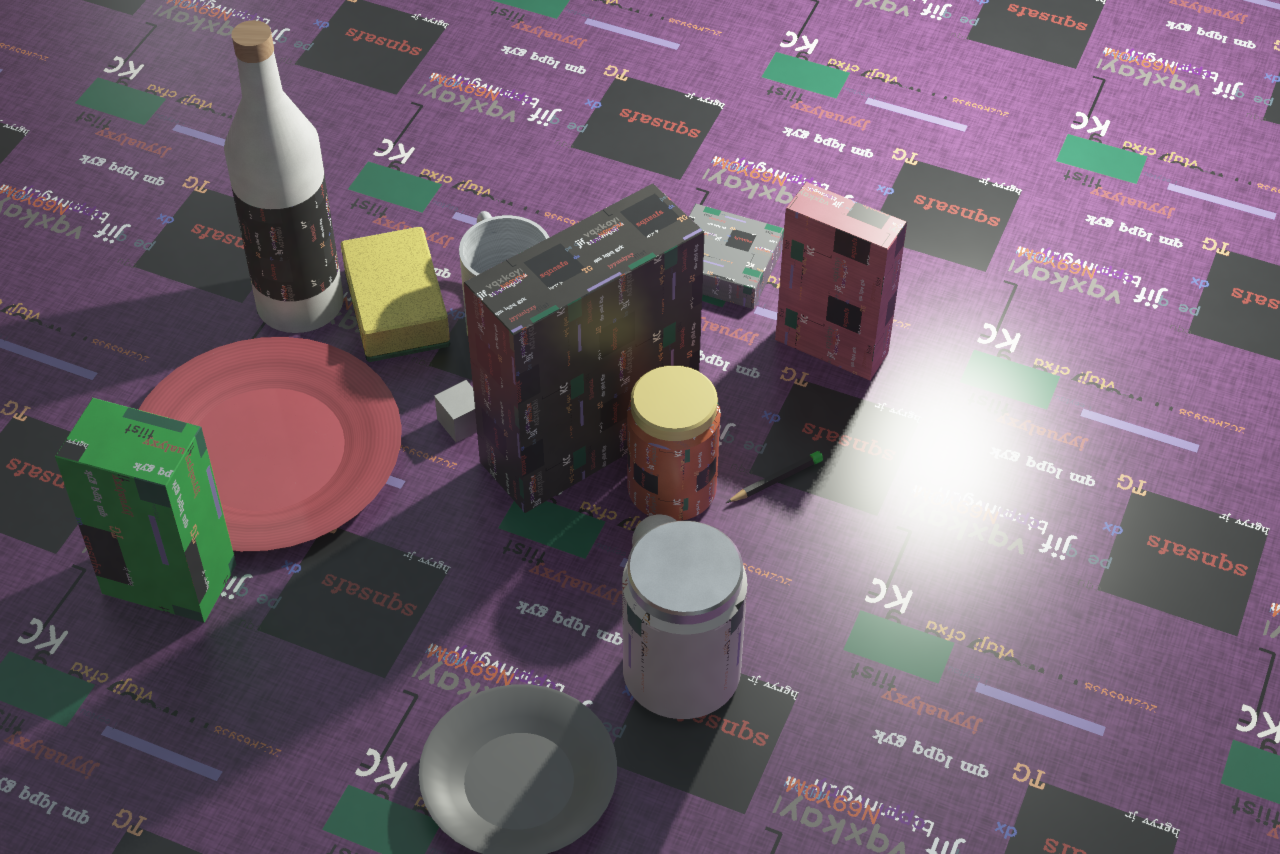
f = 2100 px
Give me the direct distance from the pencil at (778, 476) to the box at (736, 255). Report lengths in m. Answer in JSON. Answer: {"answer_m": 0.23}
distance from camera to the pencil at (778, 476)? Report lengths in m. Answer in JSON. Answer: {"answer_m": 1.70}
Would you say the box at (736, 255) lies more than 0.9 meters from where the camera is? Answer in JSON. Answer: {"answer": true}
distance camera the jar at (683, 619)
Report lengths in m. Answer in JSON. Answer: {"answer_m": 1.47}
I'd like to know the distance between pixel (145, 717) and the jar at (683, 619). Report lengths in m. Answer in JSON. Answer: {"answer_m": 0.42}
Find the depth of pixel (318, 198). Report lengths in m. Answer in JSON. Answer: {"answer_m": 1.72}
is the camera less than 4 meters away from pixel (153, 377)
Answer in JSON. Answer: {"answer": true}
